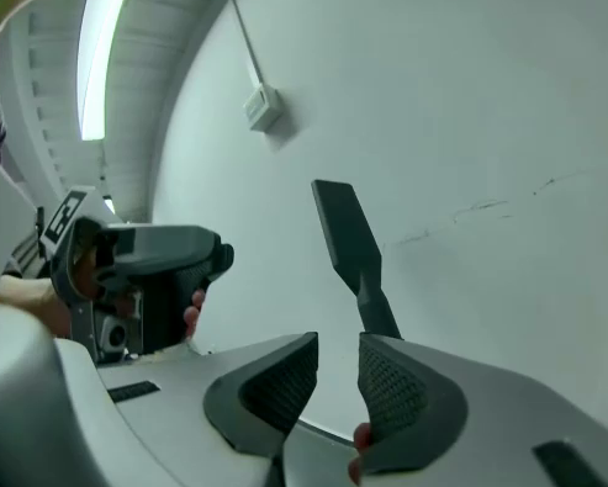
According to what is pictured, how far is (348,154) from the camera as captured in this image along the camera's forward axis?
0.330 meters

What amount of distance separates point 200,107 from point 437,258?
1068 mm

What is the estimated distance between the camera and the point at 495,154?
0.166 meters

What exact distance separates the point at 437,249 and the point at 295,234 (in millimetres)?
324

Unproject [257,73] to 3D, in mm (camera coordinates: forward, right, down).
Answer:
(428, -157, -486)

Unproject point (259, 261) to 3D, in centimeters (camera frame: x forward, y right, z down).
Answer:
(60.9, -14.4, 6.0)

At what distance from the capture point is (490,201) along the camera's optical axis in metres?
0.189

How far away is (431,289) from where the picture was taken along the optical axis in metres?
0.282

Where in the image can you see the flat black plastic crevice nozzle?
(345, 233)

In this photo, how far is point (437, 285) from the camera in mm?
274

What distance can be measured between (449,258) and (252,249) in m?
0.552

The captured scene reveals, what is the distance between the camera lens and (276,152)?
45.0cm

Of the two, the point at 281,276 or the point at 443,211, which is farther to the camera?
the point at 281,276

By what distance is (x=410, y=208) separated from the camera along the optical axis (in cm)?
27.9

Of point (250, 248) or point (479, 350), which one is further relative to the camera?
point (250, 248)

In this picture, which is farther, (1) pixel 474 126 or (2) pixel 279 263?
(2) pixel 279 263

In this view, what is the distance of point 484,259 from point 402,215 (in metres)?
0.158

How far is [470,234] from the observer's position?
22.1 centimetres
